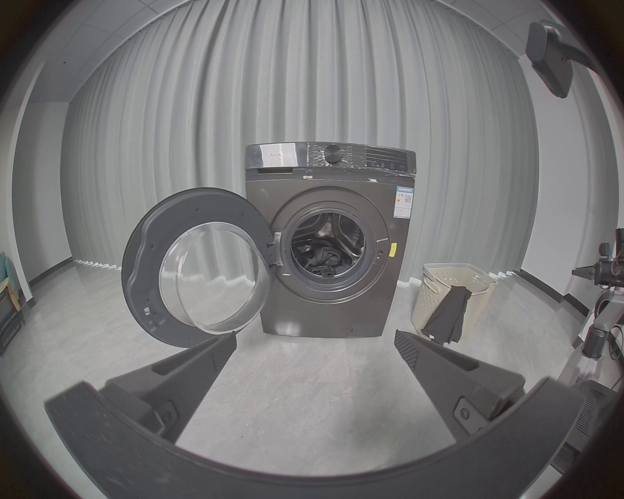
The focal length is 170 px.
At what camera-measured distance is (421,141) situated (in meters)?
0.910

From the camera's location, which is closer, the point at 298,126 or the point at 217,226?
the point at 217,226

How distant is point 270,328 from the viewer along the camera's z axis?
76.7 centimetres

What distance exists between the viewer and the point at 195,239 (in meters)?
0.350

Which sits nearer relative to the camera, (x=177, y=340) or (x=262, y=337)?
(x=177, y=340)

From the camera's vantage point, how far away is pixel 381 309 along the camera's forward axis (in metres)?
0.698

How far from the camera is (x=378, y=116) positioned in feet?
2.994

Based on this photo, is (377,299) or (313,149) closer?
(313,149)

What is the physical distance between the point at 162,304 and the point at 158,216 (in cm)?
20.6

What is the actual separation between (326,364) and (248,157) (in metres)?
0.873

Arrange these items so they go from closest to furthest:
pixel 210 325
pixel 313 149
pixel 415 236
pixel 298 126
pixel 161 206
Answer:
pixel 161 206 → pixel 210 325 → pixel 313 149 → pixel 298 126 → pixel 415 236

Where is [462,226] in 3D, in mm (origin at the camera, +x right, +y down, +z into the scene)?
(1268, -187, 1118)

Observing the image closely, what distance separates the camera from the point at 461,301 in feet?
1.764

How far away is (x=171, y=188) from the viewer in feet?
3.308

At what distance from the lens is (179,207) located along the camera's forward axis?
30.7cm

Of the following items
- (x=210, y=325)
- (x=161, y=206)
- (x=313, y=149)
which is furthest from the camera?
(x=313, y=149)

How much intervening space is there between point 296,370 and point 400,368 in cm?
45.3

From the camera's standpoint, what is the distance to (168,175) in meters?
0.967

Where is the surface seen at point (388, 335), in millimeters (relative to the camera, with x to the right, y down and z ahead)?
(407, 460, 787)

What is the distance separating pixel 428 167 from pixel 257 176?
3.643 feet

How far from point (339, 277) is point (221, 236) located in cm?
49.4

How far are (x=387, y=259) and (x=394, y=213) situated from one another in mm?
175

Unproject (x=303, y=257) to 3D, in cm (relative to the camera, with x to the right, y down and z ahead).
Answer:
(-4.0, 4.5, 80.6)
